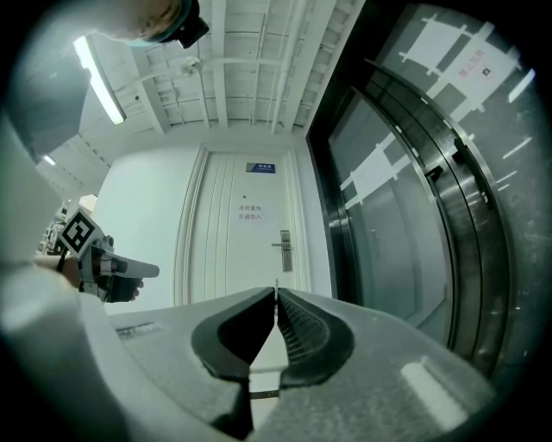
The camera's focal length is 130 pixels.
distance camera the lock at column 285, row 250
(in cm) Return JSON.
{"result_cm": 99.9}
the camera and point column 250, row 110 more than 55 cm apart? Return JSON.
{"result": true}
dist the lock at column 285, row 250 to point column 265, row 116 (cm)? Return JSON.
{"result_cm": 160.2}
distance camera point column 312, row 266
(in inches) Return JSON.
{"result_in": 37.6}
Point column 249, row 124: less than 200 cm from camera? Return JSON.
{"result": true}
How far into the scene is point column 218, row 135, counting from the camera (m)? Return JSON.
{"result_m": 1.270}
